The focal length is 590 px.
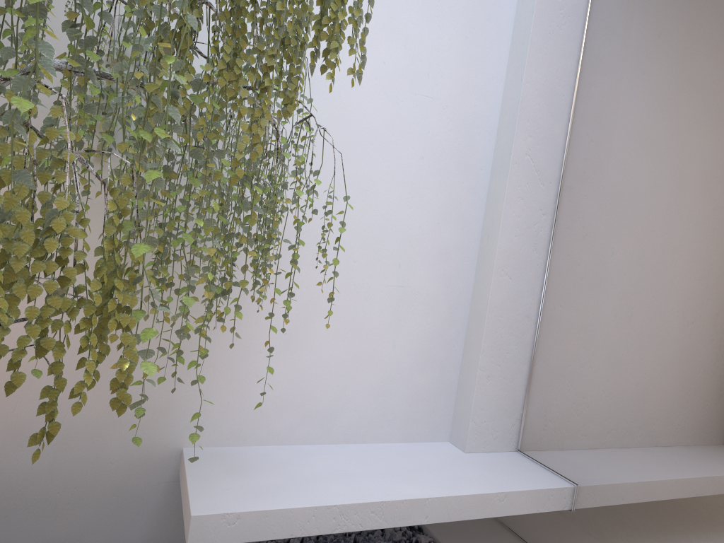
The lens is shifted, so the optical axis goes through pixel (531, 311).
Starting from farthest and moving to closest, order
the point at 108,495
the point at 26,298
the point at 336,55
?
the point at 108,495 → the point at 26,298 → the point at 336,55

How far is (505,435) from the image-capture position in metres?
2.94

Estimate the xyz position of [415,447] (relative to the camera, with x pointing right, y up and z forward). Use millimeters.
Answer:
(-527, -641, 2814)

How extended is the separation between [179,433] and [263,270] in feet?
3.44

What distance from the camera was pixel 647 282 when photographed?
2.34 m

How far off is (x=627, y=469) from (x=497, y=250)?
1.16 metres

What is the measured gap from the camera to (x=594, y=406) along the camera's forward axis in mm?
2518

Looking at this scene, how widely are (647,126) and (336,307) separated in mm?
1524

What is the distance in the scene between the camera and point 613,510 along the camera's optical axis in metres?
2.35

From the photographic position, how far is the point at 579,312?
8.80ft

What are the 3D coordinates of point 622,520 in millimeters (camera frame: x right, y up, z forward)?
(377, -810, 2304)

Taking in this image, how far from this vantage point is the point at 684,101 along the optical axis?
7.49 feet

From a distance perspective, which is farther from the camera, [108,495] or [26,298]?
[108,495]

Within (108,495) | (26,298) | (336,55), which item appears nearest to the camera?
(336,55)

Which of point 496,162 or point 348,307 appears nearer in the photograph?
point 348,307

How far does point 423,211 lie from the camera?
2.78 metres

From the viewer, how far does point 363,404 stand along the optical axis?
8.96 ft

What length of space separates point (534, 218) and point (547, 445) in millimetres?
1084

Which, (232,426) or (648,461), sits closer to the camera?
(648,461)

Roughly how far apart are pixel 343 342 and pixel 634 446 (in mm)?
1347

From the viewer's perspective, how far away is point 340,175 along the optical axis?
8.40 ft

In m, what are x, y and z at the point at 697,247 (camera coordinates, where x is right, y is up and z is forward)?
(0.60, 0.23, 2.14)

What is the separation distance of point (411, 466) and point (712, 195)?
1.61 m
